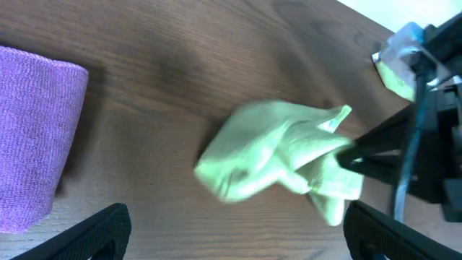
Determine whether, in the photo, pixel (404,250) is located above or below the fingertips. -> below
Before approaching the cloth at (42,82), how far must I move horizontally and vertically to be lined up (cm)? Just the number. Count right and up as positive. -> -13.4, 3.0
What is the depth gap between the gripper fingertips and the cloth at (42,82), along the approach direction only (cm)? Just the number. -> 9.1
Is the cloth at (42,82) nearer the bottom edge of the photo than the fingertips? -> no
